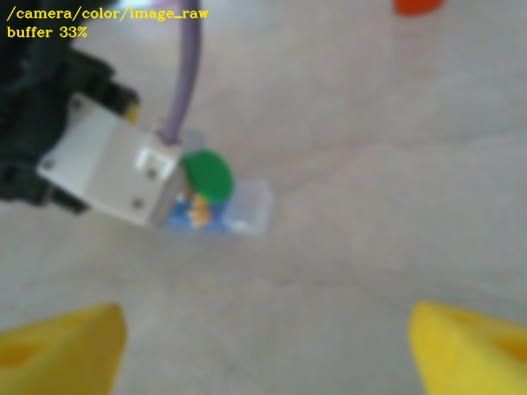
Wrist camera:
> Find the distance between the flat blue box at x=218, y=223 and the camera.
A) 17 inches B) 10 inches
B) 10 inches
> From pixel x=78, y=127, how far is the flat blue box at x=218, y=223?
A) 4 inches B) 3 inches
A) 4 inches
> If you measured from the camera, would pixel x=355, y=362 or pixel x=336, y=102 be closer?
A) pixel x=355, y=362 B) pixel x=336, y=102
A) pixel x=355, y=362
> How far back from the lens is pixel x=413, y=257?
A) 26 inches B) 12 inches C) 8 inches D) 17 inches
C) 8 inches
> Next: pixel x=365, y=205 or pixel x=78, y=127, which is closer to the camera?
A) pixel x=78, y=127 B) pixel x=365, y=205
A) pixel x=78, y=127
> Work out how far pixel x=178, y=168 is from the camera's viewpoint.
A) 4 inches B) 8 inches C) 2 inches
B) 8 inches
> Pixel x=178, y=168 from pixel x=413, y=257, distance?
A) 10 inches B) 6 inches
B) 6 inches
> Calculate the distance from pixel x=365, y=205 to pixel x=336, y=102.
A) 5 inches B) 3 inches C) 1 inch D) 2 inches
A) 5 inches
